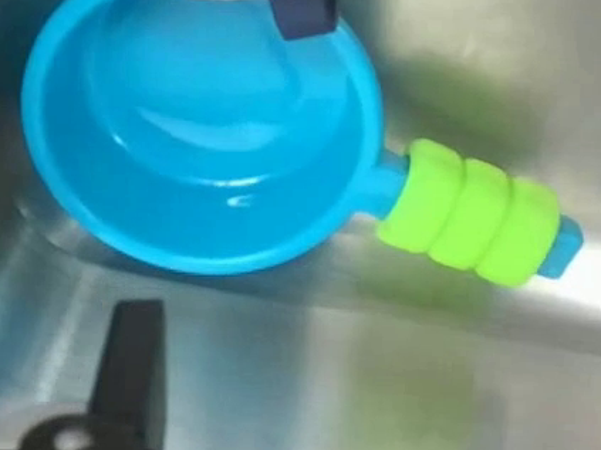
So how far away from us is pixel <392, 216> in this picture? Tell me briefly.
Looks like 34.8 centimetres.
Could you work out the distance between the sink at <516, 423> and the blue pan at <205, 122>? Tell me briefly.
~15.8 centimetres
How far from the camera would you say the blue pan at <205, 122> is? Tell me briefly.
That's 38.8 centimetres.
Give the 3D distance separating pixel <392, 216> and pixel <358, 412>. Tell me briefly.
Somewhere around 7.1 centimetres.
